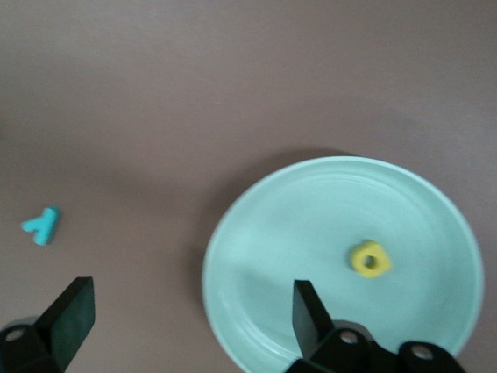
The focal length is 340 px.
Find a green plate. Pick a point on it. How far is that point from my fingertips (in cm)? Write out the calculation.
Where the fingertips would meet: pixel (196, 287), depth ≈ 16.4 cm
Green plate: pixel (304, 233), depth ≈ 26.4 cm
Ahead = object depth - fingertip depth = 26.4 - 16.4 = 10.0 cm
Right of the fingertips ≈ 7.8 cm
Down from the fingertips ≈ -0.6 cm
Straight-line distance = √(ahead² + right² + down²) = √(10.0² + 7.8² + (-0.6)²) = 12.7 cm
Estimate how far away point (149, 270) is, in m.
0.288
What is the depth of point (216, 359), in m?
0.295
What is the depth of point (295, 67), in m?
0.251
